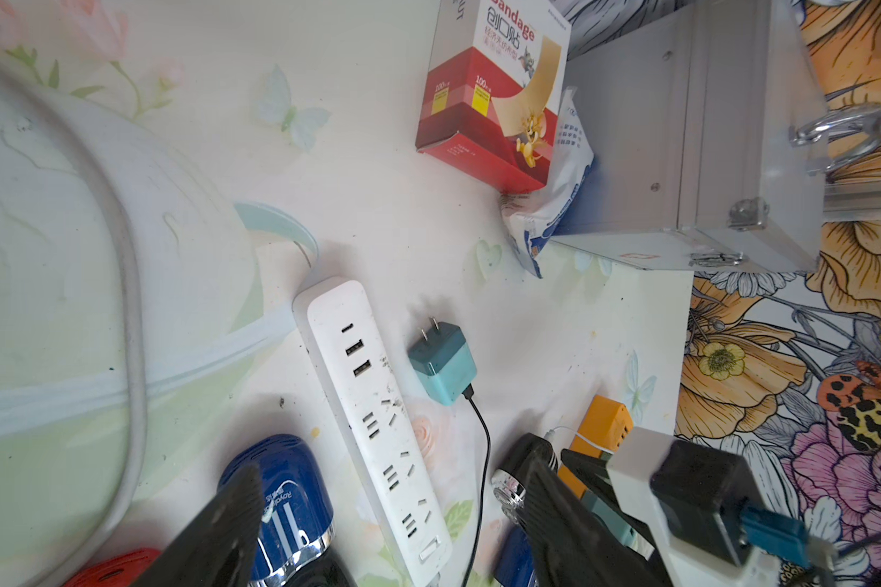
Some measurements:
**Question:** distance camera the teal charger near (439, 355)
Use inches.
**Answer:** approx. 10.5 inches

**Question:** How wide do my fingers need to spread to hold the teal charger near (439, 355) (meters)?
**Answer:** approx. 0.044 meters

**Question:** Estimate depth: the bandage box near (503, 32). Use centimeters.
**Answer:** approx. 25.5 centimeters

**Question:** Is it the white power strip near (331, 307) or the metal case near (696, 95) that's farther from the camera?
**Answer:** the metal case

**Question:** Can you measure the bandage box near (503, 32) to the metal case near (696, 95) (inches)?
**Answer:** approx. 5.6 inches

